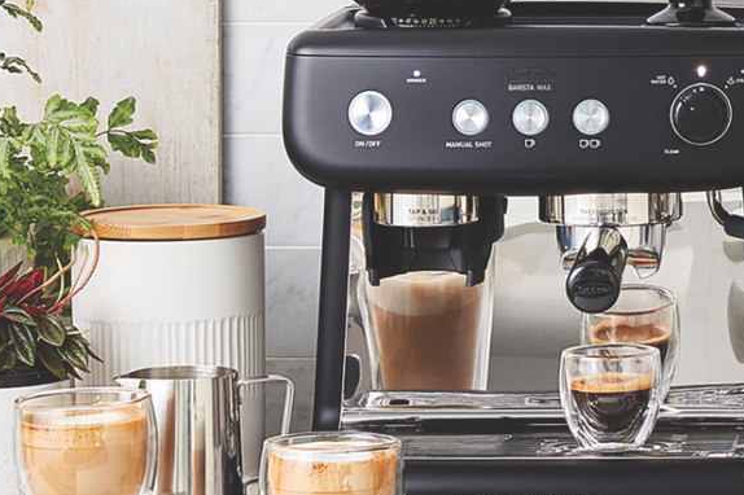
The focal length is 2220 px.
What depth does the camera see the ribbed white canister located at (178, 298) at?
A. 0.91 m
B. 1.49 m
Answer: B.
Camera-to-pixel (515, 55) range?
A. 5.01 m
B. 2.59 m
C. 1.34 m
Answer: C.
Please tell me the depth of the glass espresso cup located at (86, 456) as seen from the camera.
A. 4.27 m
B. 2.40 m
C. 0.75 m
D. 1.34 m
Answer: D.
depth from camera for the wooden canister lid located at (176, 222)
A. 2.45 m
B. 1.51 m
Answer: B.
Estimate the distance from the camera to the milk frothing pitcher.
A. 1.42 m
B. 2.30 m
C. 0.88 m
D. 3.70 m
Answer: A.
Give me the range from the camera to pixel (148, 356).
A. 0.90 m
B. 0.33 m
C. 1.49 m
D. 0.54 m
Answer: C.
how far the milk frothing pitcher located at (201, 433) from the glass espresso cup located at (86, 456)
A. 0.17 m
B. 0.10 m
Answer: B.
